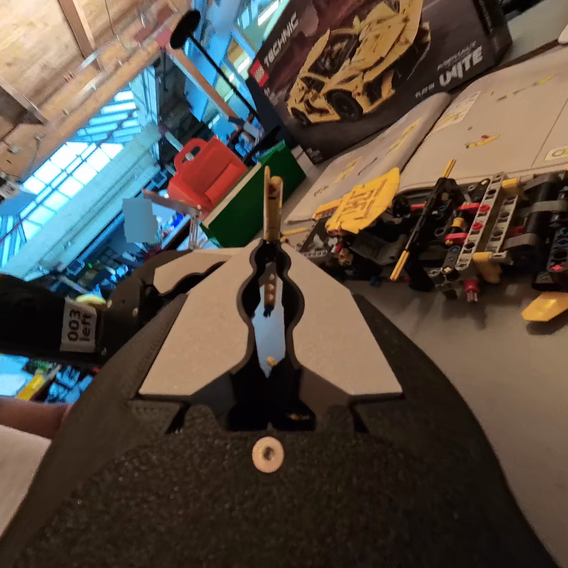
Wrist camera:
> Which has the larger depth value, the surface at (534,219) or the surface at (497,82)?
Comparing the surface at (534,219) with the surface at (497,82), the object at greater depth is the surface at (497,82).
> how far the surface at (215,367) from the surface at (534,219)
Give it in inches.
Straight-line distance, the surface at (215,367) to the surface at (534,219): 7.4 inches.
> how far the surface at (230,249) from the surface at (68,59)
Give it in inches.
The estimated distance from the surface at (68,59) to the surface at (230,249) is 231.8 inches.
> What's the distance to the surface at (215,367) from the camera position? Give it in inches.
From the lens, the surface at (215,367) is about 2.8 inches away.
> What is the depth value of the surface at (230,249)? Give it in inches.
From the lens, the surface at (230,249) is about 7.0 inches away.
